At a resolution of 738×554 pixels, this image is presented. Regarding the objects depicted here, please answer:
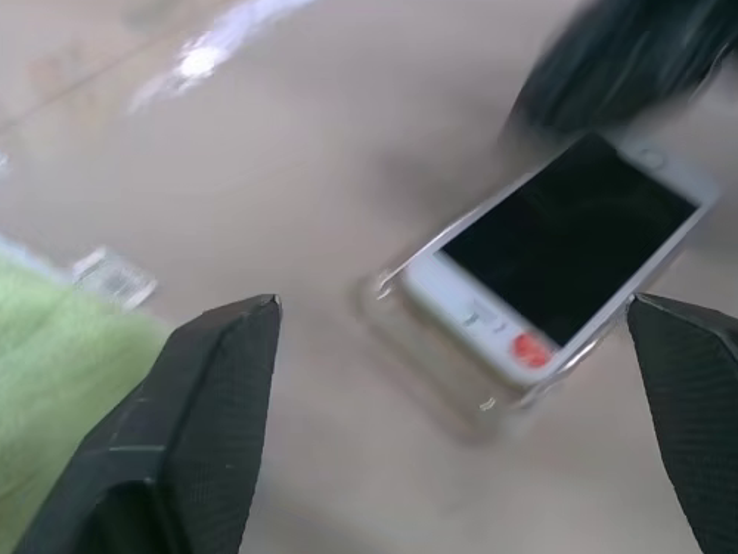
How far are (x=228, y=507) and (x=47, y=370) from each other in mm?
82

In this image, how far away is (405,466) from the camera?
150 millimetres

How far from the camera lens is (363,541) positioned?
0.136 meters

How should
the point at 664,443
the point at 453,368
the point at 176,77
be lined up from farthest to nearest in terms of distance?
the point at 176,77
the point at 453,368
the point at 664,443

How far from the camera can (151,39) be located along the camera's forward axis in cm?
26.4

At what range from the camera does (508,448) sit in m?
0.154

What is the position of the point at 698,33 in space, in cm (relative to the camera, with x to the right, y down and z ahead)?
(9.4, -7.0, 16.2)

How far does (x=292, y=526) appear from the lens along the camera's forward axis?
13.6 centimetres

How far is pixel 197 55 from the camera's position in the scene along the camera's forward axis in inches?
10.17

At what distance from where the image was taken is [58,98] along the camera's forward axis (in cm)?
23.5

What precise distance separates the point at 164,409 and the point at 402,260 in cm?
13.4

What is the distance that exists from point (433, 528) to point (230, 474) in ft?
0.265

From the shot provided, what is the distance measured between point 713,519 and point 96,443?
75 millimetres

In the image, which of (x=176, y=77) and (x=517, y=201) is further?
(x=176, y=77)

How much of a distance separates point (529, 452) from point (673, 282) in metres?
0.084

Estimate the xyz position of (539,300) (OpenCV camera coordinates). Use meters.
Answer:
(0.052, 0.007, 0.175)

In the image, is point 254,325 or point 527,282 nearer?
point 254,325

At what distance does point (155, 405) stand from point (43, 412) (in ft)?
0.248

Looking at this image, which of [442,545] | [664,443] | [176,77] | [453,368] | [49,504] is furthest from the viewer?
[176,77]

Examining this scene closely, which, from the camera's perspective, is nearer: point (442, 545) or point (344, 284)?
point (442, 545)

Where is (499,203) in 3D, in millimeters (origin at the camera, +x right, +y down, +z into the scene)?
(44, -25, 198)

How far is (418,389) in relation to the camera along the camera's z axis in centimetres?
16.5

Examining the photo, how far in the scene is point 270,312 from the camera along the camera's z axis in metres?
0.100
